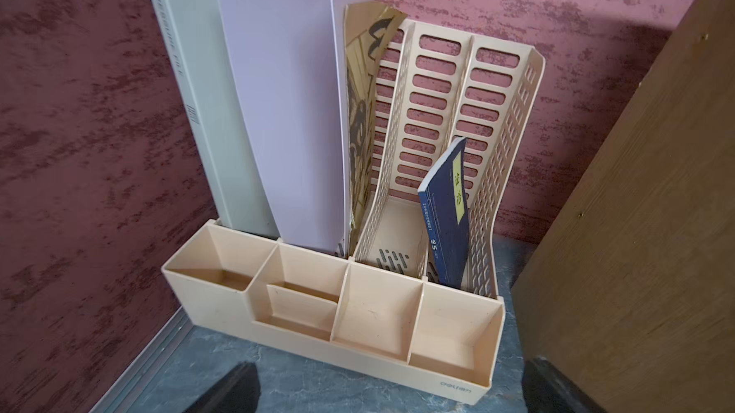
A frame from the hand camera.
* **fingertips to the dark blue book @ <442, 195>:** 24.7 cm
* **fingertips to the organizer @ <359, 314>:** 23.4 cm
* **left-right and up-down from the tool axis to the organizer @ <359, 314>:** left: 3.6 cm / down: 15.1 cm
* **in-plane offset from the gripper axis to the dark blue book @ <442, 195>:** right: 5.9 cm / down: 3.8 cm
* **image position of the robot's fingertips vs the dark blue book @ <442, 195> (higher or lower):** lower
